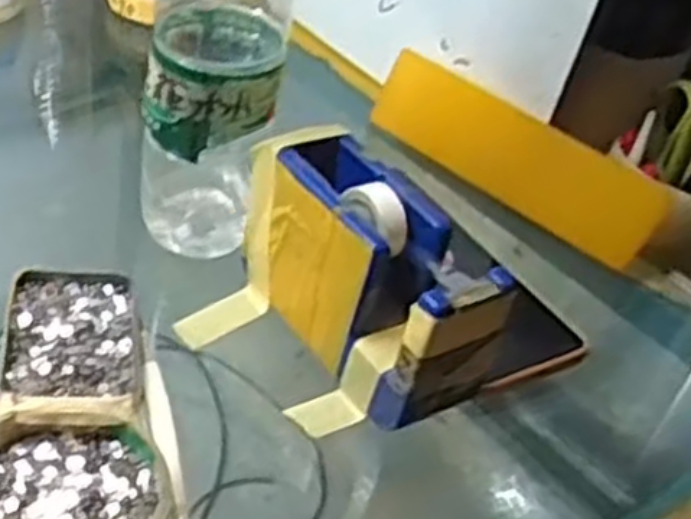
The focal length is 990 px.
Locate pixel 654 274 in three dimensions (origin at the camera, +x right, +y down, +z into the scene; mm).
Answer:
(171, 10, 601)

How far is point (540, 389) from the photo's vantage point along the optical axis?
28.49 inches

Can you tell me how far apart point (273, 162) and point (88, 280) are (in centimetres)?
10.8

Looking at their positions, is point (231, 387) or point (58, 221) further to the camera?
point (58, 221)

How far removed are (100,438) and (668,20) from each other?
0.49 m

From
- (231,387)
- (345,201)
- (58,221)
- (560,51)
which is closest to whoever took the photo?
(345,201)

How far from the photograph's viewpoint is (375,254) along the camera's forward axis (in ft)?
1.39

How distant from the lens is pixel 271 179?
0.47m

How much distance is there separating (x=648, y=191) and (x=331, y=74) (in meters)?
0.24

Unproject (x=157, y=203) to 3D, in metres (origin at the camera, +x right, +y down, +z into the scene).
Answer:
(-0.101, -0.030, 0.523)

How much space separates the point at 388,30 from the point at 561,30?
0.470ft

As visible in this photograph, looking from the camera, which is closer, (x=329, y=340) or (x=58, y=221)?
(x=329, y=340)

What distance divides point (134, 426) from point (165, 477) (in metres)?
0.03

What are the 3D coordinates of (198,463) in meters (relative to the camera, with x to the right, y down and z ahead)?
(-0.099, 0.138, 0.651)

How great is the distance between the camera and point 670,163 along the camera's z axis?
2.076 ft

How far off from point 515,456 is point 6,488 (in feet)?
1.31

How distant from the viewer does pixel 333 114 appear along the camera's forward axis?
72.3 cm

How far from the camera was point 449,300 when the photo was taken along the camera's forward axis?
1.334 feet

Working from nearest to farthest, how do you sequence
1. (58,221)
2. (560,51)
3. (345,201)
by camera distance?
1. (345,201)
2. (560,51)
3. (58,221)

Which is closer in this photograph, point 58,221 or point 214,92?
point 214,92

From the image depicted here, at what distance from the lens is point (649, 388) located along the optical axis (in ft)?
2.19

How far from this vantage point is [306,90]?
0.74 meters

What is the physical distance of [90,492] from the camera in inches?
14.83
